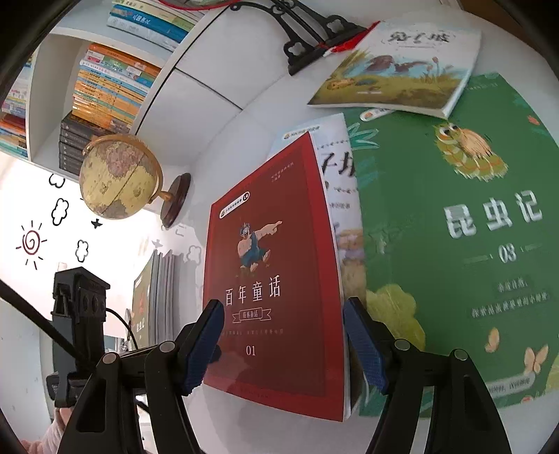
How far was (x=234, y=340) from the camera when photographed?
17.8 centimetres

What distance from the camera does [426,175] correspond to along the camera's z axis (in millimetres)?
101

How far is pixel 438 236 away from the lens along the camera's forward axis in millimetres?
90

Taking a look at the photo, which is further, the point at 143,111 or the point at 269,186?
the point at 143,111

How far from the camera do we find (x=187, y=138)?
1.357 ft

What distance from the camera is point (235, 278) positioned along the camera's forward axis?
0.659 ft

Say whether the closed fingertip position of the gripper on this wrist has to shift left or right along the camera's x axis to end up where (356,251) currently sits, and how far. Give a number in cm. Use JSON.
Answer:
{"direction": "right", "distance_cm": 4.5}

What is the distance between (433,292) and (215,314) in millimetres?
112

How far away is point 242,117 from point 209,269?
0.295 meters

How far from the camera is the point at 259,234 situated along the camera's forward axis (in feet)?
0.633

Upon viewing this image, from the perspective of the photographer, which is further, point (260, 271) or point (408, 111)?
point (260, 271)

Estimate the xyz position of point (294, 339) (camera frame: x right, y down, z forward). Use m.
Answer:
(0.008, 0.062, 0.135)

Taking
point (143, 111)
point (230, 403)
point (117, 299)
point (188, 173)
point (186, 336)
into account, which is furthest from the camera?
point (117, 299)

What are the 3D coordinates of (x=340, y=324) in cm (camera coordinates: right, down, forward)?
(3.4, 4.5, 11.7)

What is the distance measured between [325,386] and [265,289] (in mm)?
88

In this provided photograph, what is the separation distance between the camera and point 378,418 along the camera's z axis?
0.283ft

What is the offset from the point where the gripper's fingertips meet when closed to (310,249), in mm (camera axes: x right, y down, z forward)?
(18, -35, 20)

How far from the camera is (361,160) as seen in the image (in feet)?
0.449

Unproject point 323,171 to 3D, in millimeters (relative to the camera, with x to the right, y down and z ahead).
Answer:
(34, -62, 167)

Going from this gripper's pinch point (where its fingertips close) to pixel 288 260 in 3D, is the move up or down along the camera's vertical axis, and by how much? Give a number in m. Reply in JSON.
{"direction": "up", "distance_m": 0.027}

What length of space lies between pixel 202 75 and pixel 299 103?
0.218m

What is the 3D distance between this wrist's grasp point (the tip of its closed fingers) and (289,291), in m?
0.023

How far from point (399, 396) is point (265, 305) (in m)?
0.126

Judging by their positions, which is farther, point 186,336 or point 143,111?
point 143,111

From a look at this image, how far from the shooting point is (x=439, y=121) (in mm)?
97

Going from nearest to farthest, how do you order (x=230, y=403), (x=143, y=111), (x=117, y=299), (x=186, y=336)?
(x=186, y=336), (x=230, y=403), (x=143, y=111), (x=117, y=299)
